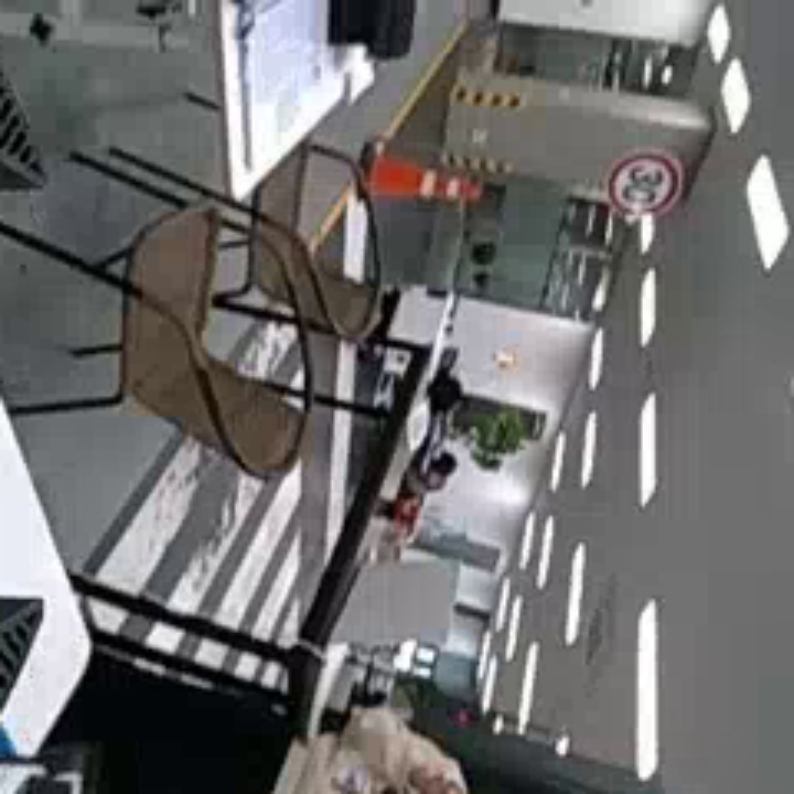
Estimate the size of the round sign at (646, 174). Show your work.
Actual span ≈ 38.6 cm
Opposite edges: (646, 153), (646, 213)
Span in pixels = 213 − 153 = 60 px
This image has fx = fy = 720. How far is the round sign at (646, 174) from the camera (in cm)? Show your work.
Depth = focal length × actual span ÷ span in pixels = 720 × 38.6 ÷ 60 = 463.2 cm
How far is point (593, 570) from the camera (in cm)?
710.1
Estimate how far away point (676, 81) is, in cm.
911.0
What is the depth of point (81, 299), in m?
2.055
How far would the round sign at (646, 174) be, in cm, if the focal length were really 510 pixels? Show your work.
Depth = focal length × actual span ÷ span in pixels = 510 × 38.6 ÷ 60 = 328.1 cm
